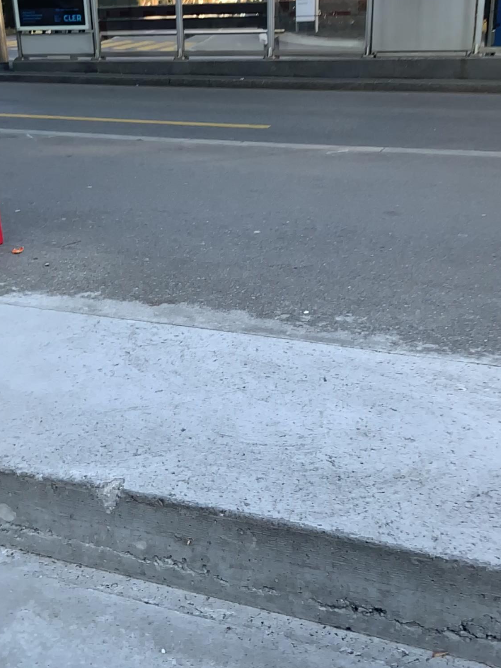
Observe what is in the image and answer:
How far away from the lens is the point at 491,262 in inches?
89.7

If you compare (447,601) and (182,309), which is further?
(182,309)

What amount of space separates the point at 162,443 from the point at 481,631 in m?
0.60

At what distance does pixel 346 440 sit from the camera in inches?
51.0

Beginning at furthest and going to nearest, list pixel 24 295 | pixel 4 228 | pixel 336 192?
pixel 336 192 → pixel 4 228 → pixel 24 295

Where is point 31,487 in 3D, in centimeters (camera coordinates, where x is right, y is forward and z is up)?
(-39, 126, -27)

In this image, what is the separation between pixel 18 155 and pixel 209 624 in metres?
3.67

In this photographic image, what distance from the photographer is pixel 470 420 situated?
1358 millimetres

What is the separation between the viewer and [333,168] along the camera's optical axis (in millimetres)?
3767

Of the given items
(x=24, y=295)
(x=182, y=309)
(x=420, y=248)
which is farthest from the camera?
(x=420, y=248)

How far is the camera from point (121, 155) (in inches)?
165

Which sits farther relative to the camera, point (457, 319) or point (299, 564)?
point (457, 319)

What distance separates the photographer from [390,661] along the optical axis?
1.06 metres

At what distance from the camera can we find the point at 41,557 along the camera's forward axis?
1.28 m

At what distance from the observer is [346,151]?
4.24 m

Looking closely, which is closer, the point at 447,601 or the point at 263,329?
the point at 447,601

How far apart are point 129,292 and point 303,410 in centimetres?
82

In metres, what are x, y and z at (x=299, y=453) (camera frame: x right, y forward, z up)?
(0.09, 1.26, -0.21)

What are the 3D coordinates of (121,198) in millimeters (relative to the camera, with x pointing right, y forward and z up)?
(-571, 3149, 602)

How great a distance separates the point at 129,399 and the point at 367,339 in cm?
61

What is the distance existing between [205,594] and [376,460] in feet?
1.19

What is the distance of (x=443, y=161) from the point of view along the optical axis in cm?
391

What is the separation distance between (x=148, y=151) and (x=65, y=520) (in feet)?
11.1
